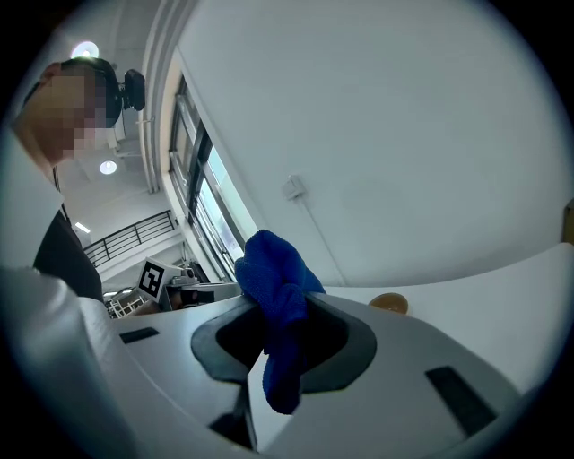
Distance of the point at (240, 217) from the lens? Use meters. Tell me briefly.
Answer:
1.64 meters, roughly.
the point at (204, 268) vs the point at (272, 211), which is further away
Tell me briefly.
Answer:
Farther: the point at (204, 268)
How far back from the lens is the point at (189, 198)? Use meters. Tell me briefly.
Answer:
Roughly 2.45 meters from the viewpoint.
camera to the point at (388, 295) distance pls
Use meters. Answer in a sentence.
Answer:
It's roughly 0.33 meters from the lens.
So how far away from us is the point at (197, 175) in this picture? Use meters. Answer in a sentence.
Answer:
I'd estimate 1.90 meters.
